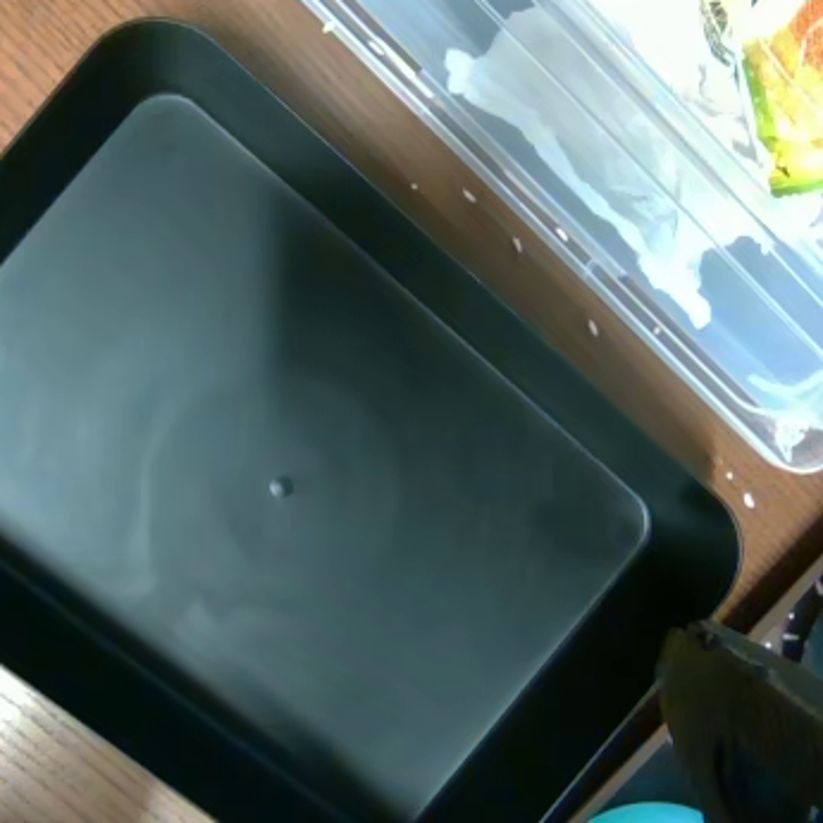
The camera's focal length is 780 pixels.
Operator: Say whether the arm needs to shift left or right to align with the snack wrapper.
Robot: right
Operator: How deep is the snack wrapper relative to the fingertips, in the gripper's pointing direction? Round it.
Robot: about 19 cm
